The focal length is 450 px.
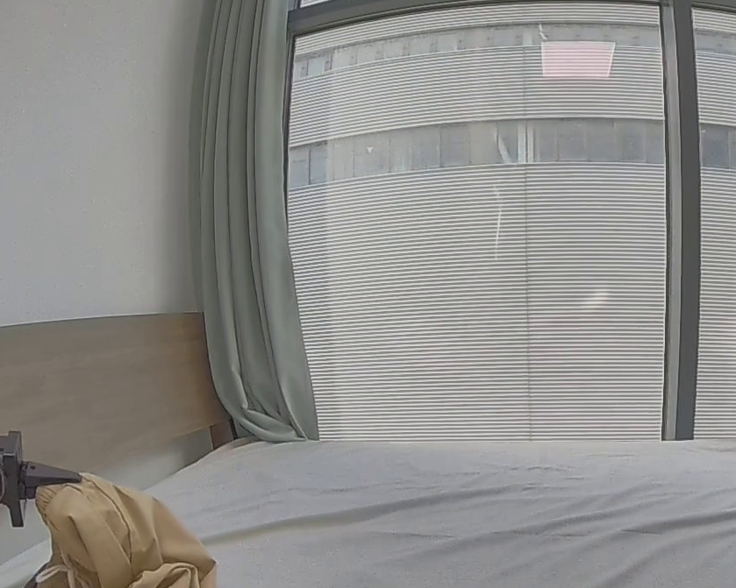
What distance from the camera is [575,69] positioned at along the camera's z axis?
1.532 metres

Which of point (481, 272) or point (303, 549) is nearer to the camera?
point (303, 549)

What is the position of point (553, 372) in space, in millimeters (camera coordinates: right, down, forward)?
(620, 252, 1459)

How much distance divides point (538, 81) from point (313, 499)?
5.040ft

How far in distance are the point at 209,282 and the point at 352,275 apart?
50.1cm

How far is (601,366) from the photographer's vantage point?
4.585 feet

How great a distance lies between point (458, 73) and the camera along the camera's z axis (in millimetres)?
1685

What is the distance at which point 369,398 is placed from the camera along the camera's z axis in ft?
5.564

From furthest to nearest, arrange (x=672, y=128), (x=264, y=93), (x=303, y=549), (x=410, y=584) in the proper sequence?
(x=264, y=93), (x=672, y=128), (x=303, y=549), (x=410, y=584)

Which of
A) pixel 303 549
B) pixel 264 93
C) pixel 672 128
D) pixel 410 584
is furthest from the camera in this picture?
pixel 264 93

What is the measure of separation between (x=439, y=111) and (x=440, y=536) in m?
1.458

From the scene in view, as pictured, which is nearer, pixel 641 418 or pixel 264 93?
pixel 641 418

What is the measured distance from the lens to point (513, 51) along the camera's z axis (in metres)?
1.621

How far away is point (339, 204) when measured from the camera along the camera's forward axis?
1802 mm

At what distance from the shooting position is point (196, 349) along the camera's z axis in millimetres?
1660

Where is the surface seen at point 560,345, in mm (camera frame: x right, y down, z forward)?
(641, 156, 1459)

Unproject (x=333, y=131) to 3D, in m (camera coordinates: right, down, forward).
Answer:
(-0.149, -0.612, 1.837)

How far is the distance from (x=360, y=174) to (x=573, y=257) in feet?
2.717

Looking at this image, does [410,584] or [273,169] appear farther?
[273,169]

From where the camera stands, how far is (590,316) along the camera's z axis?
1.431 meters

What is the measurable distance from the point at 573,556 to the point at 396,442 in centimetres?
94.9

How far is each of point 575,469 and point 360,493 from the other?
1.798 feet

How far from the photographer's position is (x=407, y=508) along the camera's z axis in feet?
2.945
